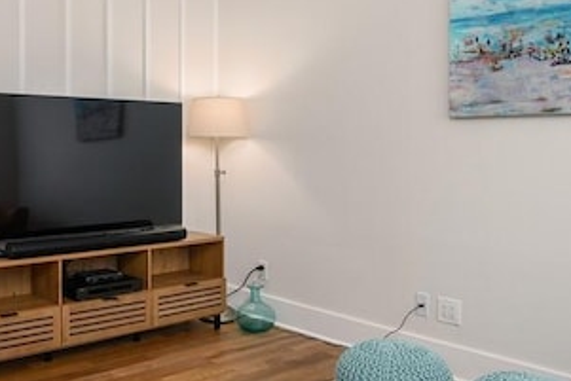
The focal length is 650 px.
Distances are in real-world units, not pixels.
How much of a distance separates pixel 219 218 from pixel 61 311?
1.36 m

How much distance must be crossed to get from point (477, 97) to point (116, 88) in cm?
205

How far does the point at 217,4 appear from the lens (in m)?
4.41

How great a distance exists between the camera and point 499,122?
123 inches

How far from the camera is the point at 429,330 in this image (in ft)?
11.3

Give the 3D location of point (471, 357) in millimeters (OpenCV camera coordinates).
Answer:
(854, 778, 3286)

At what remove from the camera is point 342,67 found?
371 centimetres

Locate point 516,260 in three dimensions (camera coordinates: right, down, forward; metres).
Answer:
(1.01, 0.30, 3.12)

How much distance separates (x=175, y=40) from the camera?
4182mm

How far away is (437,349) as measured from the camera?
3.40 metres

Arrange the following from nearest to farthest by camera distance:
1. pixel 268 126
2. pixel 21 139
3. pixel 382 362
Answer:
pixel 382 362 → pixel 21 139 → pixel 268 126

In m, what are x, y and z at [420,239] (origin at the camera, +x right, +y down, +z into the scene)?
(0.66, 0.24, 3.43)

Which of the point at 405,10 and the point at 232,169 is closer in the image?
the point at 405,10

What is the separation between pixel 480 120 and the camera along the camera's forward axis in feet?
10.4

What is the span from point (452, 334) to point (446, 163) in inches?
32.6

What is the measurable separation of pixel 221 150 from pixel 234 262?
0.76m

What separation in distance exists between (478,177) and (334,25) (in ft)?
3.90

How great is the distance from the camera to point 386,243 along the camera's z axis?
141 inches

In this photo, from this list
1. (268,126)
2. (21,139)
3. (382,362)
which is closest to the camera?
(382,362)

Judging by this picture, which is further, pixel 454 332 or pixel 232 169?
pixel 232 169

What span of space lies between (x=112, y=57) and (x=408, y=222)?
77.5 inches

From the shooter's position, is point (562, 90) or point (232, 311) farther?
point (232, 311)

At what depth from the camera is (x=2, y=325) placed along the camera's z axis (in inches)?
118
